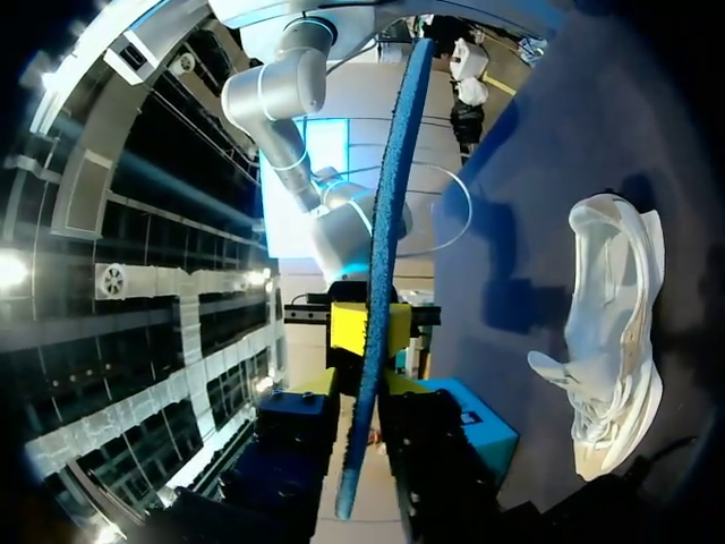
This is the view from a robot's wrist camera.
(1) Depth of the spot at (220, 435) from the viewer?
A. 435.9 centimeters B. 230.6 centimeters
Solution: A
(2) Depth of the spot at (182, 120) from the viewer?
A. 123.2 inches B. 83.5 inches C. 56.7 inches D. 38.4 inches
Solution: A
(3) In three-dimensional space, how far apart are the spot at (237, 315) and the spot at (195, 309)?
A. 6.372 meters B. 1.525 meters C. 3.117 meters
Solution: B
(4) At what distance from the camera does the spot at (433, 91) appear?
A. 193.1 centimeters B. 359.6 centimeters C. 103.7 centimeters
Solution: A
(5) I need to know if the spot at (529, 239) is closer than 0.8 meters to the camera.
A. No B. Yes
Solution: B
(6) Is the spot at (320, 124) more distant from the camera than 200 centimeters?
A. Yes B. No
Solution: B
